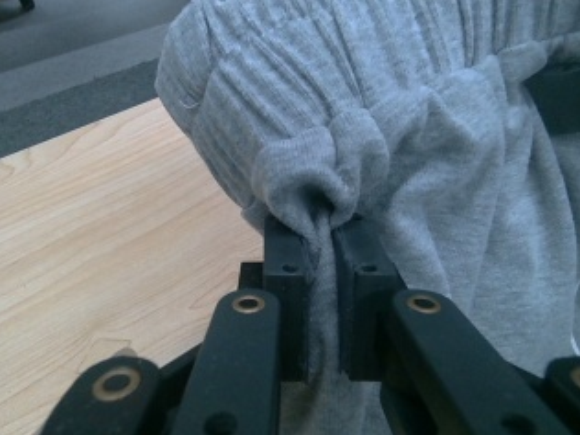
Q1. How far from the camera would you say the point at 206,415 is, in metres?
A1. From the lens, the point at 206,415 is about 0.047 m away.

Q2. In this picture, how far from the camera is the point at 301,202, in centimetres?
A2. The camera is separated from the point at 301,202 by 9.4 cm.

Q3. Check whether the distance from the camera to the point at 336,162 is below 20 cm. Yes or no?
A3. Yes

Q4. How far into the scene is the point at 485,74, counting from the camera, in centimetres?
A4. The camera sees the point at 485,74 at a depth of 10.7 cm.

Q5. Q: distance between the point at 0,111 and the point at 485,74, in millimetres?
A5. The estimated distance from the point at 485,74 to the point at 0,111 is 1429 mm.

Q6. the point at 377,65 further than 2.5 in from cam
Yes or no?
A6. Yes

